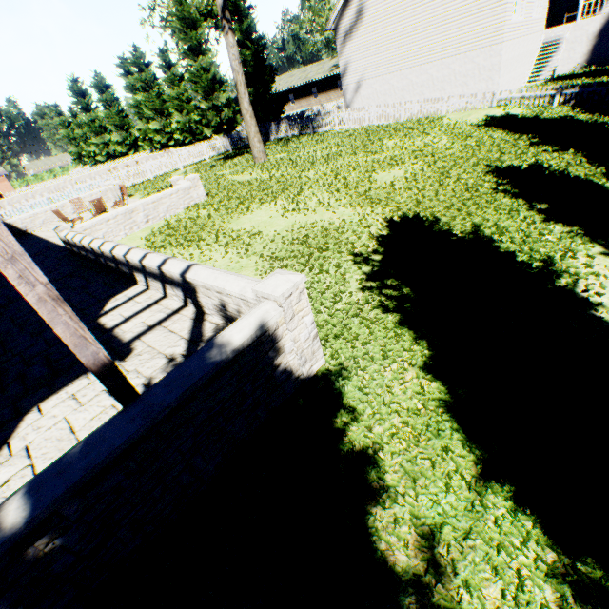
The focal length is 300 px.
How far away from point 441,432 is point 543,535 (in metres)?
1.14

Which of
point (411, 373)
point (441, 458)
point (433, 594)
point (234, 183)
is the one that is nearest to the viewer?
point (433, 594)

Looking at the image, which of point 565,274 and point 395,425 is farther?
point 565,274

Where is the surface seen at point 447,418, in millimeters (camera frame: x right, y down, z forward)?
(1720, 1366, 3658)

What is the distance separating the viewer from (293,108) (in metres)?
52.0

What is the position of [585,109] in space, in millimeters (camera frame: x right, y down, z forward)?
(12459, -8622, 13492)

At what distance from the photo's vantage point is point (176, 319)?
17.0 feet

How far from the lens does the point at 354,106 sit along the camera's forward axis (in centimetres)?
2248

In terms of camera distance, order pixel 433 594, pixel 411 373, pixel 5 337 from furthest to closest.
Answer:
pixel 5 337
pixel 411 373
pixel 433 594

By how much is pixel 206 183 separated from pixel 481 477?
665 inches

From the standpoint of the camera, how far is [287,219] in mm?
9133

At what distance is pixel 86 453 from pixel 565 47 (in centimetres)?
3317

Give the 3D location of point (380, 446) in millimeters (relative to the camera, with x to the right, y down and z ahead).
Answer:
(846, 1591, 3406)

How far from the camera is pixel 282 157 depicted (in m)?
17.9

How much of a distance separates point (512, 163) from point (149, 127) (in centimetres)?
4937

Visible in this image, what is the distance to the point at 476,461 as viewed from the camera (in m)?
3.19

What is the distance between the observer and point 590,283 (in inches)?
209

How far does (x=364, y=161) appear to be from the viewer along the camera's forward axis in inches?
492

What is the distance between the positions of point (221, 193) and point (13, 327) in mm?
8976

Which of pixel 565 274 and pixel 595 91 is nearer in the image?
pixel 565 274

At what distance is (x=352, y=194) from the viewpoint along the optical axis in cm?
977

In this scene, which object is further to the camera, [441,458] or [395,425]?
[395,425]

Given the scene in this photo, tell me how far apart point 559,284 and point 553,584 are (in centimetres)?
465
